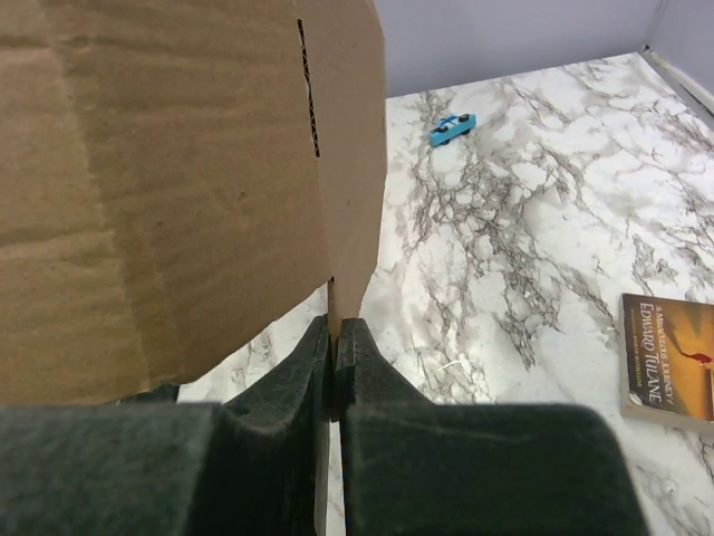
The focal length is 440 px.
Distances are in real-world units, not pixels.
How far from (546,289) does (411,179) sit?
0.839 ft

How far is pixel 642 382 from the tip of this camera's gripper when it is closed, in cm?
35.2

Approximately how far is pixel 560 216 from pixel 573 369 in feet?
0.681

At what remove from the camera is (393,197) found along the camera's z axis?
62.5 cm

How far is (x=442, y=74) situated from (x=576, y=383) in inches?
23.76

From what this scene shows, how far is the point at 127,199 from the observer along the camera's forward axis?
71 mm

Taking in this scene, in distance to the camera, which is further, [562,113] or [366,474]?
[562,113]

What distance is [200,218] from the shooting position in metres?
0.083

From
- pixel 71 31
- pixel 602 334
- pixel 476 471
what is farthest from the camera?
pixel 602 334

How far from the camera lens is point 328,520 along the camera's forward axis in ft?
0.304

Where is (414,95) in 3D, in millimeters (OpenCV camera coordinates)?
(99, -311, 780)

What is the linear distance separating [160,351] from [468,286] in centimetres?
45.5

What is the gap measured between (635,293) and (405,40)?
553mm

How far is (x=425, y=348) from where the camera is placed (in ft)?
1.530

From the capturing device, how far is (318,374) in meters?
0.095

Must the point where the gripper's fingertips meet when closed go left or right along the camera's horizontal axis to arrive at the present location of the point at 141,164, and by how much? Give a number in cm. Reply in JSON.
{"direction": "left", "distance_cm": 2.9}

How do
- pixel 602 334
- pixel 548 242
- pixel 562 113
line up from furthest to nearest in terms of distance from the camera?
pixel 562 113 → pixel 548 242 → pixel 602 334

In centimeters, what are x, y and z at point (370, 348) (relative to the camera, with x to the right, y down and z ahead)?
(0.3, 2.0, 11.1)

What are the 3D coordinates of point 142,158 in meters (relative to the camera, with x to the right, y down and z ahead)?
(-0.036, -0.019, 0.073)

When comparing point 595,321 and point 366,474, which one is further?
point 595,321

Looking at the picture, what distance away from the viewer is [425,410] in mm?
34

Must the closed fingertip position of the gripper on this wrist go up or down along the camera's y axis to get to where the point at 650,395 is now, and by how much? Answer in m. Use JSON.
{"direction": "down", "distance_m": 0.089}

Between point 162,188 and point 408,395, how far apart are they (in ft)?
0.190

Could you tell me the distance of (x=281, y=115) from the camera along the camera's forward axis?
111mm

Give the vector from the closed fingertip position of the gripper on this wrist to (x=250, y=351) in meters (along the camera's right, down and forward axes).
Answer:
(-0.119, 0.075, 0.359)

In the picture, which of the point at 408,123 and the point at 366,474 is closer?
the point at 366,474

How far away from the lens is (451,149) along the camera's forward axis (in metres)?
0.667
